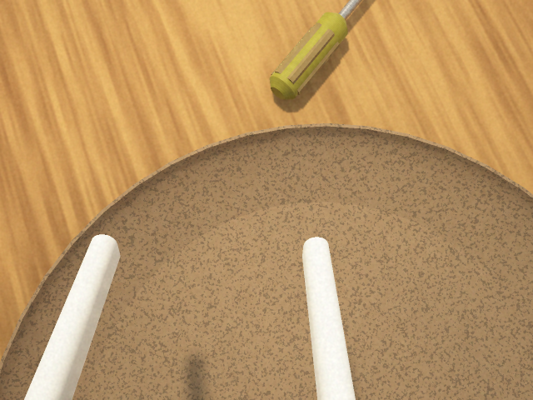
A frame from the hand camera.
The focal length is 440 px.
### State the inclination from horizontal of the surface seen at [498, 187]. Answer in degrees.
54

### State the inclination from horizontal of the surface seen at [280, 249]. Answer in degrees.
0

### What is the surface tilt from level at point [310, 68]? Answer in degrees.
53

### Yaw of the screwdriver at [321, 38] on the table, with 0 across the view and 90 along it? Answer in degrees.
52

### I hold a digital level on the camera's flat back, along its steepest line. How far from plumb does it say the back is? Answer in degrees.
79

